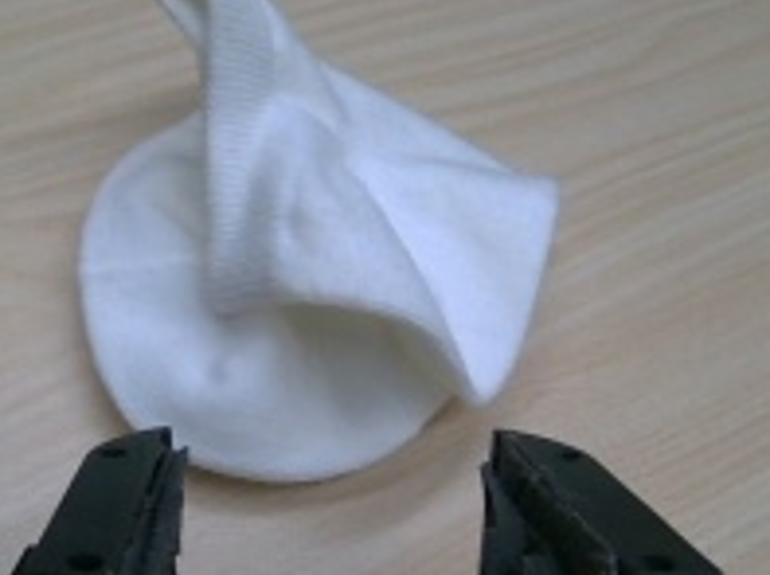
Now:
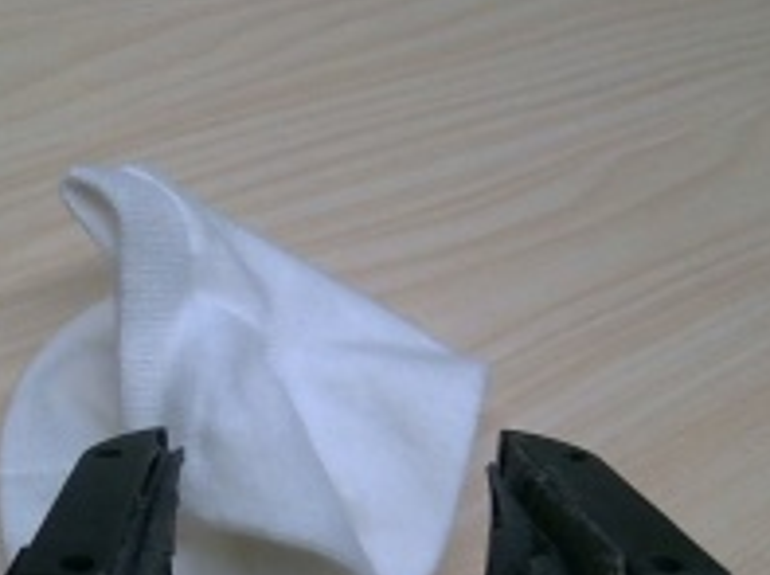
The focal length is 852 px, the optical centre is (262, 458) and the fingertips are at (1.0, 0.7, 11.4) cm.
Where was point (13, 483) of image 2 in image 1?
[96, 279]
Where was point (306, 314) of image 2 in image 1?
[382, 131]
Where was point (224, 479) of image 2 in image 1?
[315, 252]
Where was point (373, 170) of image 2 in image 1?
[440, 21]
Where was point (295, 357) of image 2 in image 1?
[372, 166]
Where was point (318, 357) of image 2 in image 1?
[395, 167]
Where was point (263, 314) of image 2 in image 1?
[342, 124]
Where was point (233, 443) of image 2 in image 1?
[323, 219]
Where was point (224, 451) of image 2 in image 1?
[314, 227]
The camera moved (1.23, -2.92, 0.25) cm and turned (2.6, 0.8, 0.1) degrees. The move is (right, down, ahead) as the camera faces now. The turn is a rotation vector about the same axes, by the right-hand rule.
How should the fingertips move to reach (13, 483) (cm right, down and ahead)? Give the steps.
Match in image 1: (96, 279)
Lens distortion: small
Without the rotation = (96, 279) rotated by (-2.6, -0.8, -0.1) degrees = (85, 319)
Shift in y = 319 − 483 = -164 px
Pixels from centre = 319 − 458 = -139 px
Depth = (focal length × move down − pixels from centre × move ahead) ÷ shift = (852 × (-2.92) − (-139) × 0.25) ÷ (-164) = (-2487.84 − (-34.75)) ÷ (-164) = -2453.09 ÷ (-164) = 15.0 cm
Right of the camera = (x − centre x) × depth ÷ focal length = (13 − 262) × 15.0 ÷ 852 = -4.4 cm
Down from the camera = (y − centre y) × depth ÷ focal length = (483 − 458) × 15.0 ÷ 852 = 0.4 cm
From the fingertips = (right, down, depth) − fingertips = (-4.4, 0.4, 15.0) − (1.0, 0.7, 11.4) = (-5.4, -0.3, 3.6) cm
Between the fingers? no
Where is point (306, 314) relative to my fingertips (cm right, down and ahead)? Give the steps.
Match in image 1: (382, 131)
Lens distortion: small
Without the rotation = (382, 131) rotated by (-2.6, -0.8, -0.1) degrees = (368, 175)
Shift in y = 175 − 314 = -139 px
Pixels from centre = 175 − 458 = -283 px
Depth = (focal length × move down − pixels from centre × move ahead) ÷ shift = (852 × (-2.92) − (-283) × 0.25) ÷ (-139) = (-2487.84 − (-70.75)) ÷ (-139) = -2417.09 ÷ (-139) = 17.4 cm
Right of the camera = (x − centre x) × depth ÷ focal length = (306 − 262) × 17.4 ÷ 852 = 0.9 cm
Down from the camera = (y − centre y) × depth ÷ focal length = (314 − 458) × 17.4 ÷ 852 = -2.9 cm
From the fingertips = (right, down, depth) − fingertips = (0.9, -2.9, 17.4) − (1.0, 0.7, 11.4) = (-0.1, -3.6, 6.0) cm
Between the fingers? no
